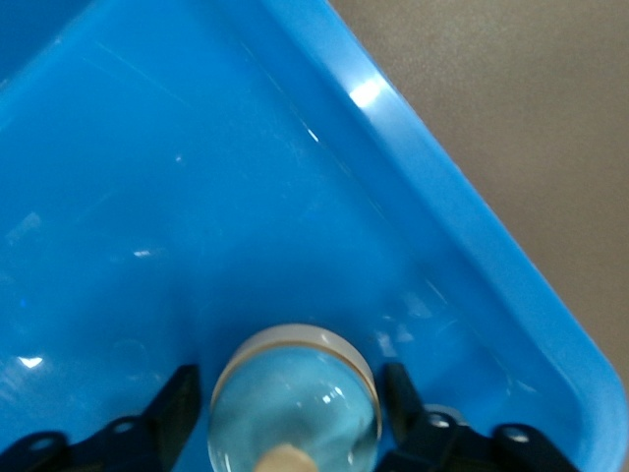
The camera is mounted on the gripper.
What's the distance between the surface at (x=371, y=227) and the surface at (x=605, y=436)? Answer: About 101 mm
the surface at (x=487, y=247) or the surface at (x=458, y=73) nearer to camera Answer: The surface at (x=487, y=247)
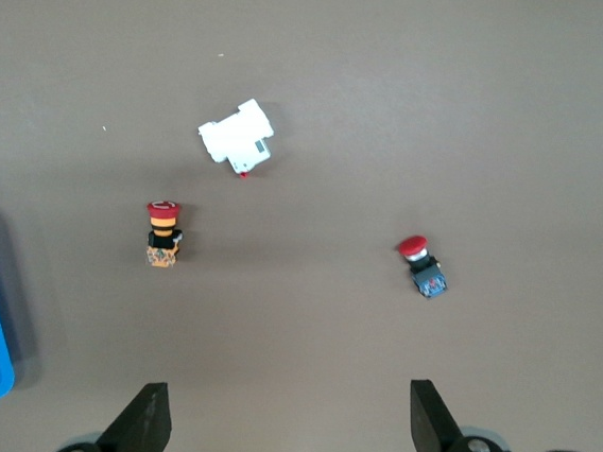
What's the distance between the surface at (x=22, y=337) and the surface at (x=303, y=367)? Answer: About 386 mm
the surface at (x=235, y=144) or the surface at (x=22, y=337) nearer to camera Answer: The surface at (x=235, y=144)
